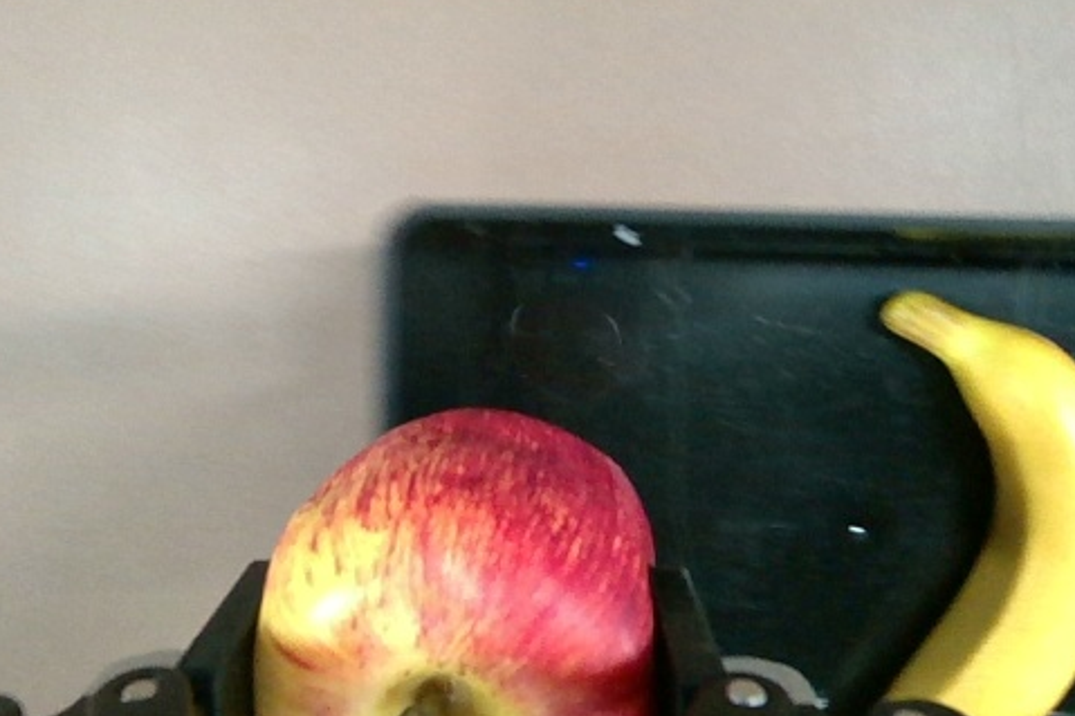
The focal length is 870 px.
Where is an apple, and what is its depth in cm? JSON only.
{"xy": [456, 640], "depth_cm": 12.3}
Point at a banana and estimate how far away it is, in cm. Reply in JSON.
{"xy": [1011, 647], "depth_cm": 29.0}
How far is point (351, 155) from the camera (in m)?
0.334
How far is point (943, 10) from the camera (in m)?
0.309
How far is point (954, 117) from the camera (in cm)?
31.2
